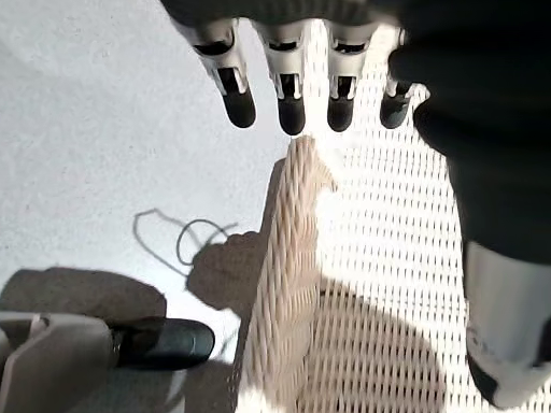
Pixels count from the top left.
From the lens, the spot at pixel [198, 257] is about 51.1 centimeters away.
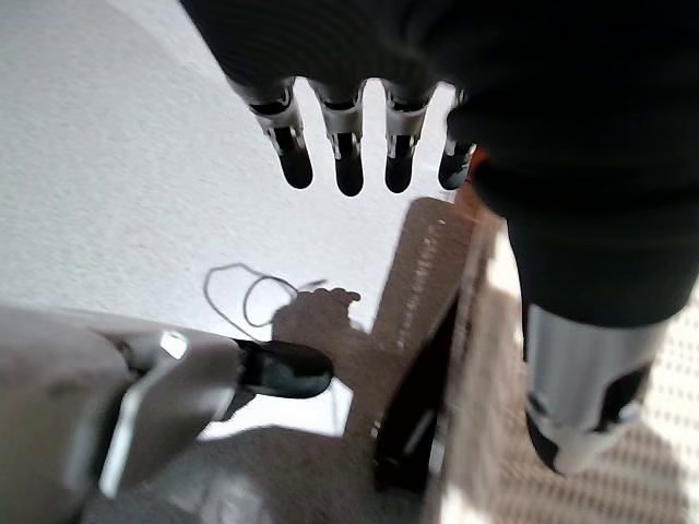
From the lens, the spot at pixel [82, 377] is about 12.0 centimeters away.
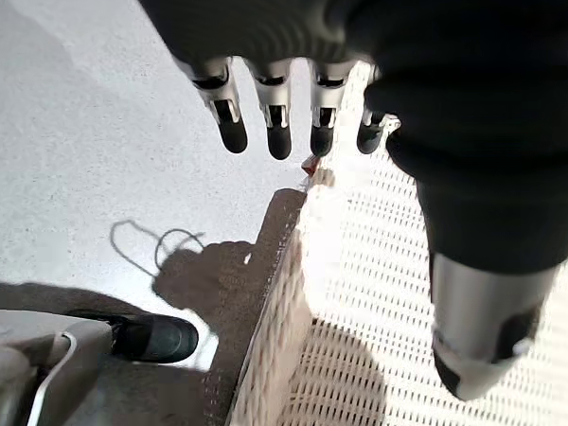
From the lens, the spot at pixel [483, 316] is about 6.7 centimeters away.
